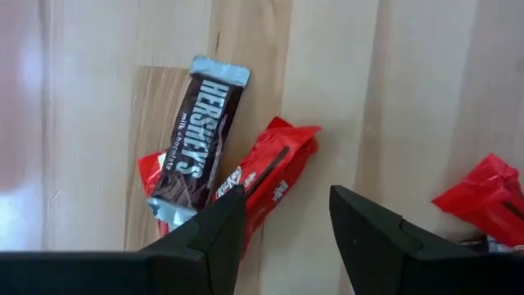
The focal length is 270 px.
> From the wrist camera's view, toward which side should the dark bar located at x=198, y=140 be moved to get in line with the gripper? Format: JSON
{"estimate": "right"}
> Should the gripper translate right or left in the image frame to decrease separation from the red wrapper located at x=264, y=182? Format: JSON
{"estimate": "left"}
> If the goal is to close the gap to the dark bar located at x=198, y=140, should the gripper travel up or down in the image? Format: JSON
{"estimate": "up"}
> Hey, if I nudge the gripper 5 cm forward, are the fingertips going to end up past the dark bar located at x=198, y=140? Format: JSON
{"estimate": true}
